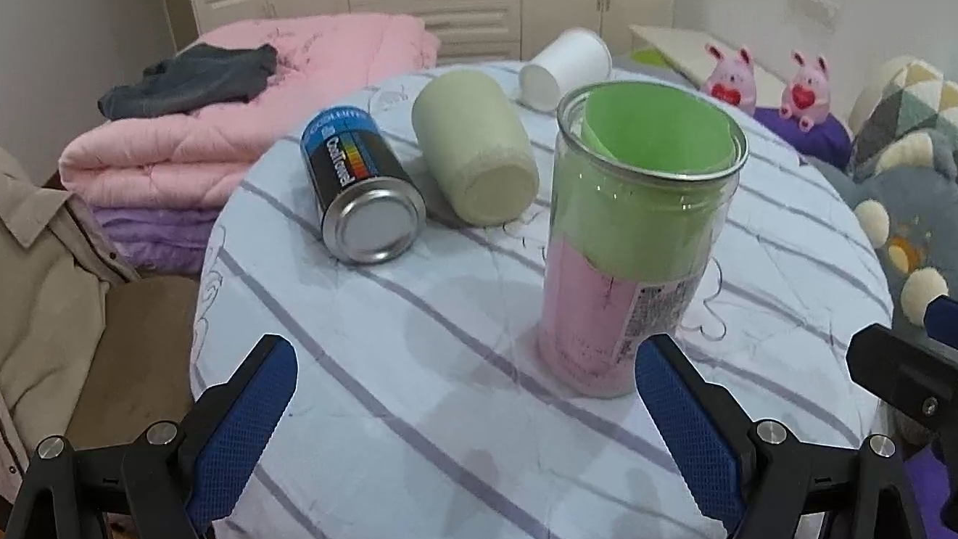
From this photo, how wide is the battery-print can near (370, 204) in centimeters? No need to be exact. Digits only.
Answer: 5
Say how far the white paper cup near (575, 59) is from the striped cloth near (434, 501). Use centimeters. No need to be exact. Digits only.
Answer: 40
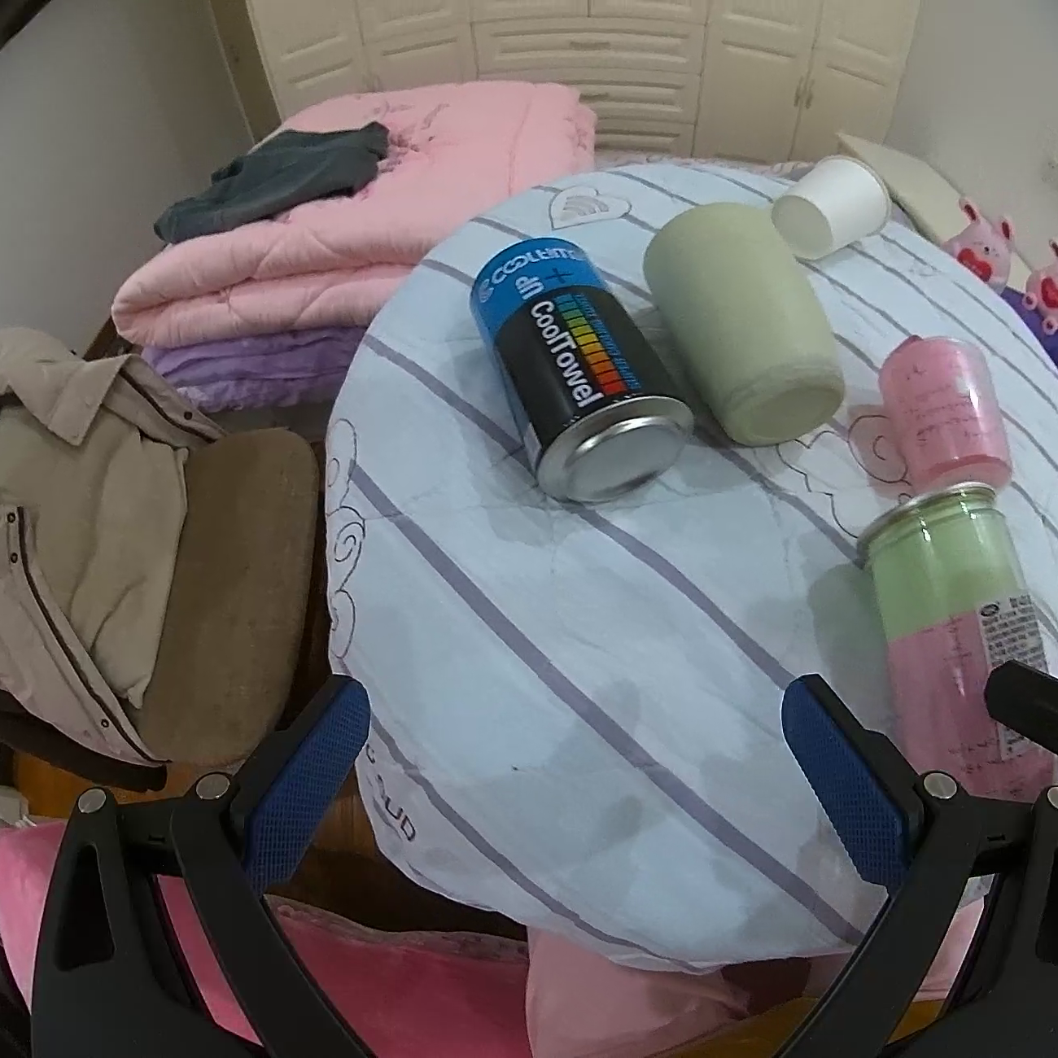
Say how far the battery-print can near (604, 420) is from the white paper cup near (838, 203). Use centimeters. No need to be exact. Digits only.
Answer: 27
